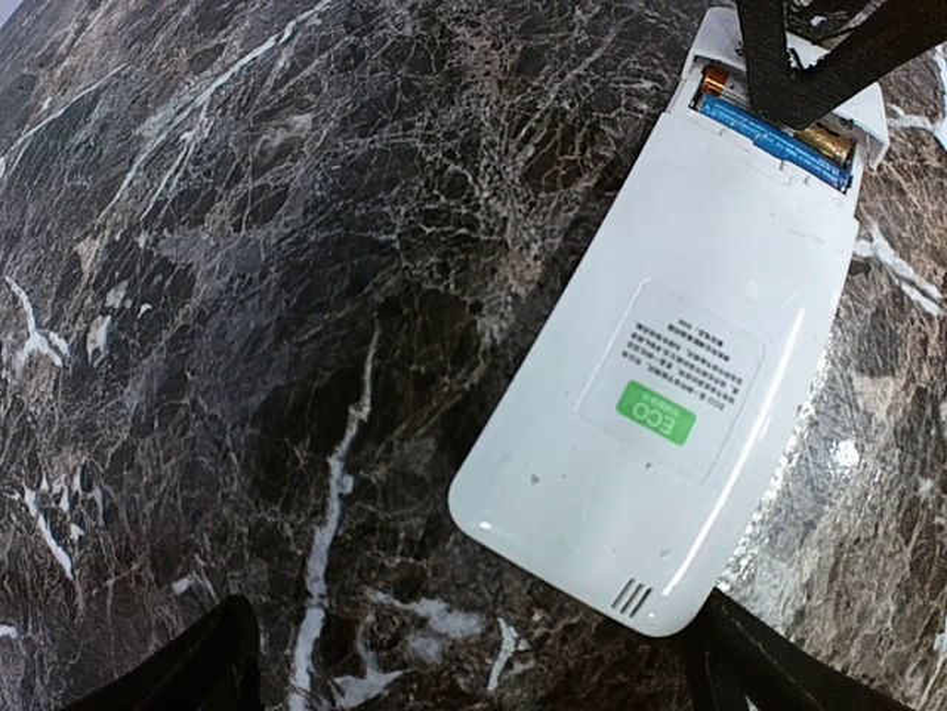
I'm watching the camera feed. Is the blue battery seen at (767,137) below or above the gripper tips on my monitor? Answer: above
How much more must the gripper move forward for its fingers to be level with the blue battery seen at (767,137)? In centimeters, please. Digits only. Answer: 4.9
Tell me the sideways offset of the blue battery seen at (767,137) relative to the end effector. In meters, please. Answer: right 0.070
